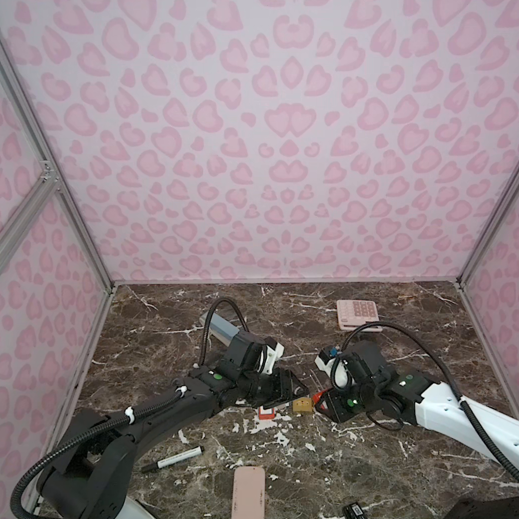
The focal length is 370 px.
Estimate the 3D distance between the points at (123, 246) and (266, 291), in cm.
47.0
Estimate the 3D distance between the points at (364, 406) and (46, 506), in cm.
71.2
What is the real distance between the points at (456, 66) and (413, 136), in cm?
15.7
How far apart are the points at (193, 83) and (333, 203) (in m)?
0.47
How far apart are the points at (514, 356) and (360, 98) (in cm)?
79.9
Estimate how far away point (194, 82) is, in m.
0.83
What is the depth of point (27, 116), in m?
0.83
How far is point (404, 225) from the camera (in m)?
1.11
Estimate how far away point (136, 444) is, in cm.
46.9
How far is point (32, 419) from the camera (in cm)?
89.5
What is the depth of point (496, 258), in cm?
111.8
